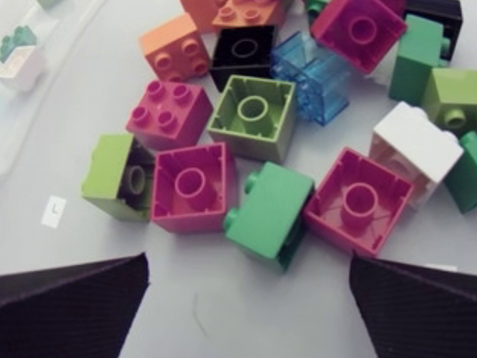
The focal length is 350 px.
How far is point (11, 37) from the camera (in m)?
0.177
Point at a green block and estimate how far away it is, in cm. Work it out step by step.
Position in the image: (270, 215)
Endpoints: (251, 253), (293, 172)
Span in pixels = √((293 − 251)² + (253 − 172)²) = 91 px
True span ≈ 3.2 cm
Distance from the camera = focal length × true span / span in pixels = 350 × 3.2 / 91 = 12.3 cm
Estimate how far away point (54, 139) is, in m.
0.202
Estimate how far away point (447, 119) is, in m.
0.122
